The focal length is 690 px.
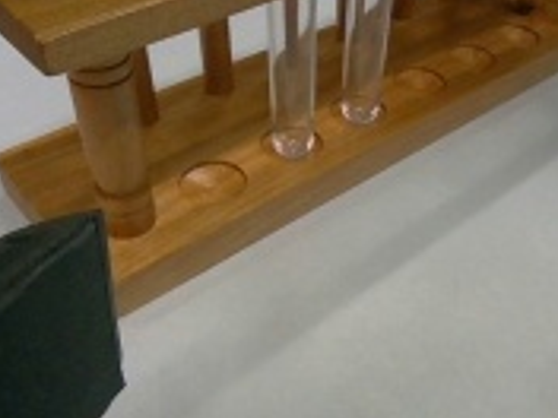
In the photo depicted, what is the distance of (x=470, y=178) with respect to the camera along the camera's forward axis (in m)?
0.23

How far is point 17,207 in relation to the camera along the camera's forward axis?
22.2 centimetres

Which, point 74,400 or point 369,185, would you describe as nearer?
point 74,400

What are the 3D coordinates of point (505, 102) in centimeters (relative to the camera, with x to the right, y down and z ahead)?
(9.1, -4.3, 26.7)

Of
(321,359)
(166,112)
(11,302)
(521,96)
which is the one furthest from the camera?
(521,96)

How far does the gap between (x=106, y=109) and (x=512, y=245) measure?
0.13m

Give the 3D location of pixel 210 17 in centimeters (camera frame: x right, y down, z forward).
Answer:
(-1.4, -4.2, 15.6)

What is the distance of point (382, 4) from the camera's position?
0.20 metres

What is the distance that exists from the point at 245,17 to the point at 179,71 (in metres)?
0.05

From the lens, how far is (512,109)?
26.5 centimetres

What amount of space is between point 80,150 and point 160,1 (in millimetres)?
87

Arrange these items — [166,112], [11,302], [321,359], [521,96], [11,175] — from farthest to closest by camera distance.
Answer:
[521,96] > [166,112] > [11,175] > [321,359] > [11,302]

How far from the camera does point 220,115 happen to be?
0.773 ft

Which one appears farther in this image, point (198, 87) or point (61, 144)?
point (198, 87)

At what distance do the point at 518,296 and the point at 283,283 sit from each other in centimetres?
7.0

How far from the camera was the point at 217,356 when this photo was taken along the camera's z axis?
185mm

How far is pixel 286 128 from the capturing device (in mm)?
214

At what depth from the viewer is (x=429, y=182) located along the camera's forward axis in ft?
0.77

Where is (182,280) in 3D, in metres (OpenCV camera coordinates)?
(-0.027, 0.020, 0.202)

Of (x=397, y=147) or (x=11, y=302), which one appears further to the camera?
(x=397, y=147)

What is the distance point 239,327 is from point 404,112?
9.7 centimetres

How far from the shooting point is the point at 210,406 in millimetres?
174
